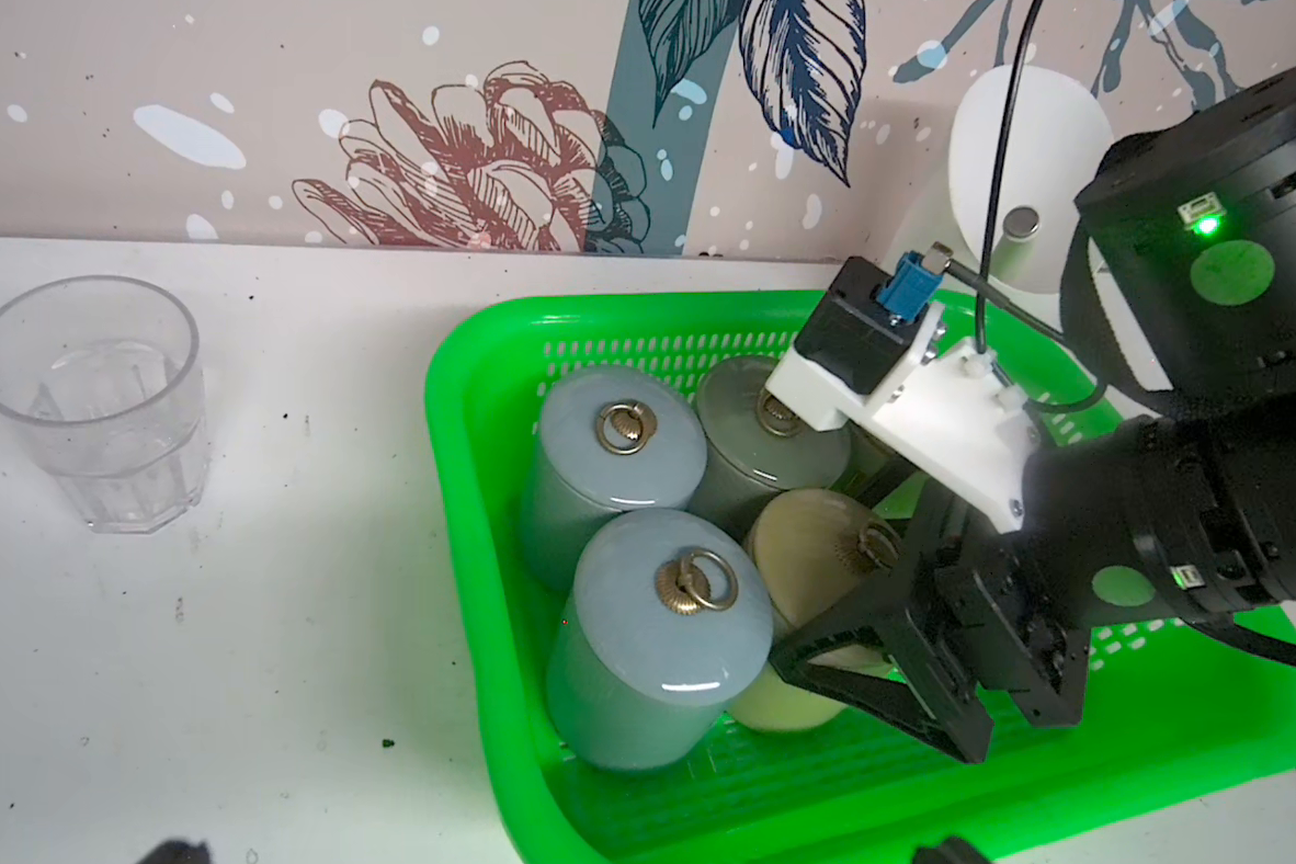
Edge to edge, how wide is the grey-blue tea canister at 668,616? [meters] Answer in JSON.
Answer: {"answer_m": 0.070}
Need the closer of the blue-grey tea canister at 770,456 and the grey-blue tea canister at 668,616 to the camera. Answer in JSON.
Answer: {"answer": "grey-blue tea canister"}
